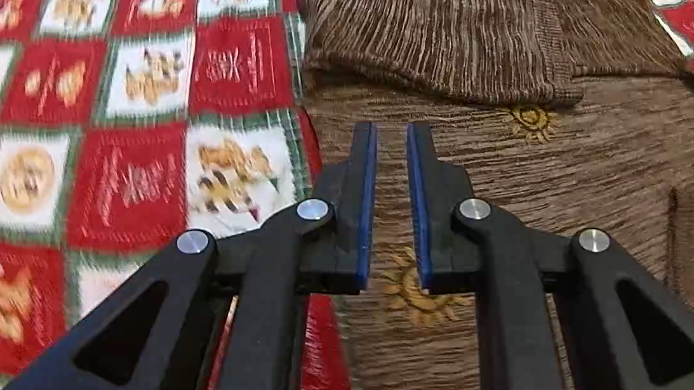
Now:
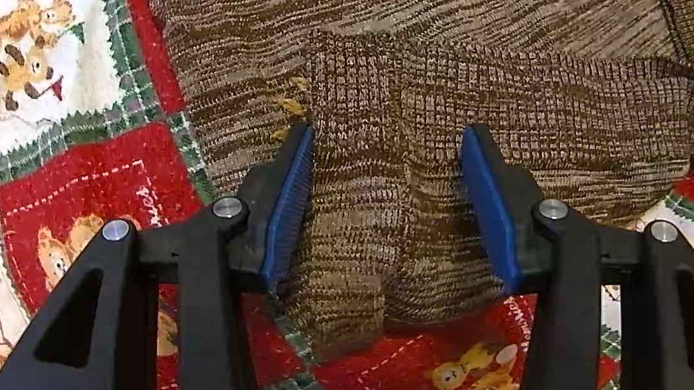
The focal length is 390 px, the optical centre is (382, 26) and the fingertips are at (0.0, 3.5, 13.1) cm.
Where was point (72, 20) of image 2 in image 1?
[270, 173]
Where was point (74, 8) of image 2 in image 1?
[270, 163]
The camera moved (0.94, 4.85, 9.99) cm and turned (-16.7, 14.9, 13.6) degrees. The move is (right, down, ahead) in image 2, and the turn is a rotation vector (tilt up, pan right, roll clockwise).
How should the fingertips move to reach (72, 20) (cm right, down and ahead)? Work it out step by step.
Same point in image 1: (270, 173)
Lens distortion: too large to triangulate
Depth by eye ≈ 11.7 cm
Right of the camera ≈ -12.2 cm
Down from the camera ≈ -0.2 cm
From the fingertips = (right, down, depth) − fingertips = (-12.2, -0.2, 11.7) − (0.0, 3.5, 13.1) = (-12.2, -3.7, -1.4) cm
Between the fingers? no
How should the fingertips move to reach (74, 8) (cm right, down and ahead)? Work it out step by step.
Same point in image 1: (270, 163)
Lens distortion: too large to triangulate
Depth by eye ≈ 12.0 cm
Right of the camera ≈ -12.3 cm
Down from the camera ≈ -0.7 cm
From the fingertips = (right, down, depth) − fingertips = (-12.3, -0.7, 12.0) − (0.0, 3.5, 13.1) = (-12.3, -4.2, -1.1) cm
Between the fingers? no
